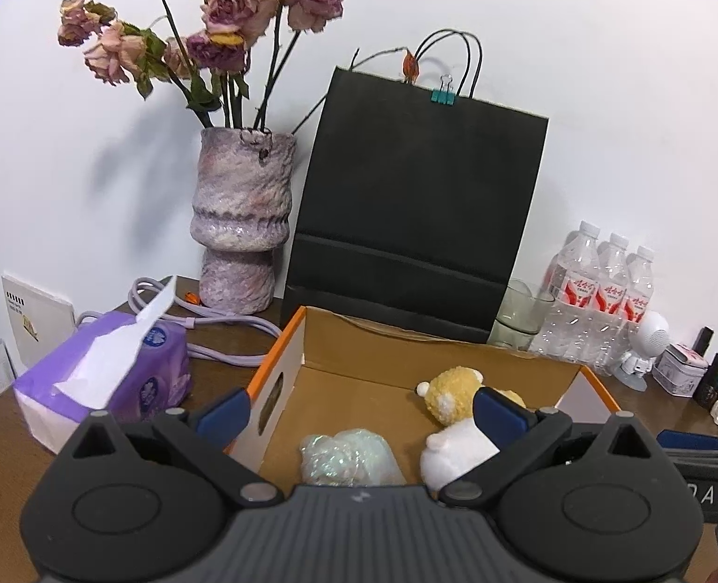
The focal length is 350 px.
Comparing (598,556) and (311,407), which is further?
(311,407)

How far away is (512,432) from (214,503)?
0.094 meters

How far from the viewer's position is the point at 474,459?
0.231m

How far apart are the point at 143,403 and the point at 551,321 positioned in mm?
514

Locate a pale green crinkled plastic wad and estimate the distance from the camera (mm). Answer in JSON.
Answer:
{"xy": [349, 461], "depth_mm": 202}

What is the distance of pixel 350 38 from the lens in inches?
16.02

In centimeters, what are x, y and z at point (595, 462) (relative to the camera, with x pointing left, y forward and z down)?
(-5.2, 5.7, 3.7)

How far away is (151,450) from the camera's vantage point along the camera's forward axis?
0.255 feet

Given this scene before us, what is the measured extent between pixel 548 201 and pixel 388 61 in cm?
30.3

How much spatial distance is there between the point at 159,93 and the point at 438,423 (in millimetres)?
651

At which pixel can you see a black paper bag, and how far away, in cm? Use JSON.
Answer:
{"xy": [412, 215], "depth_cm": 38.2}

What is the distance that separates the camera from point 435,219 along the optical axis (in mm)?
380

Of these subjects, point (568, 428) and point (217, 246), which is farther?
point (217, 246)

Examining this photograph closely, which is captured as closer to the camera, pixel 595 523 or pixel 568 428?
pixel 595 523

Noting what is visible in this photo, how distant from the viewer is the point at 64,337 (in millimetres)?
670

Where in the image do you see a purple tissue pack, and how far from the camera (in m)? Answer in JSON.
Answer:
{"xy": [107, 369], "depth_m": 0.175}

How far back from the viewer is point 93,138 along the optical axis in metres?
0.495

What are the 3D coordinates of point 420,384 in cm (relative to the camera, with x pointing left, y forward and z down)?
(-6.0, 33.1, 9.1)

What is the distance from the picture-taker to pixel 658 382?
490mm

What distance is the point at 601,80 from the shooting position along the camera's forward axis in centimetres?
37.0
